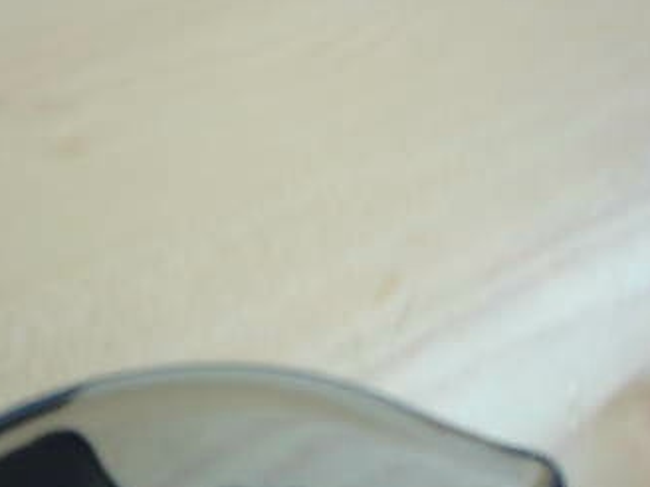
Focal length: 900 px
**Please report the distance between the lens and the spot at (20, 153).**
24.6 centimeters

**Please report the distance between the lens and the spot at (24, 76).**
27.9 centimeters

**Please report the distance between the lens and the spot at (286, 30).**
31.1 centimeters

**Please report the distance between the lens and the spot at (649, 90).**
28.6 centimeters

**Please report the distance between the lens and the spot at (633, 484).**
16.6 centimeters

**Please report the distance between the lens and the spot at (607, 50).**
30.7 centimeters

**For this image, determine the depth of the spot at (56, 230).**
22.0 centimeters

